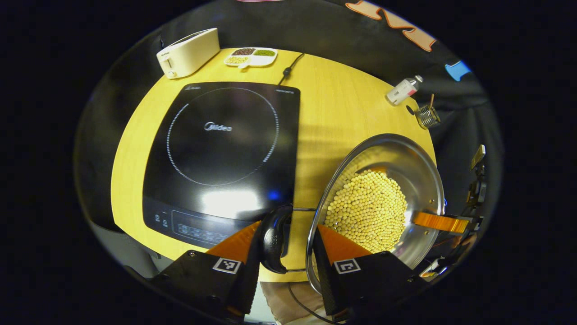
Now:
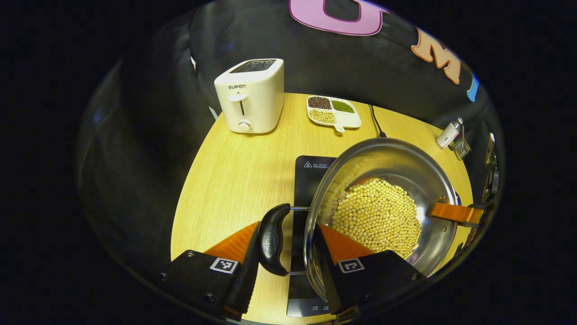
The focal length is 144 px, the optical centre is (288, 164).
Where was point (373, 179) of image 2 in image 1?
[372, 170]
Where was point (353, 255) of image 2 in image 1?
on the gripper
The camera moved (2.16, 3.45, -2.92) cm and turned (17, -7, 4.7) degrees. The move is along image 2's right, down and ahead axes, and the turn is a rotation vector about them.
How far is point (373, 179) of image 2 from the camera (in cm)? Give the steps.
In image 1: (372, 170)
Lens distortion: too large to triangulate
Depth ~ 20.2 cm
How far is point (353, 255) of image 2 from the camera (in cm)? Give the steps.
In image 1: it moves with the camera, so can't triangulate
Depth ~ 7.4 cm
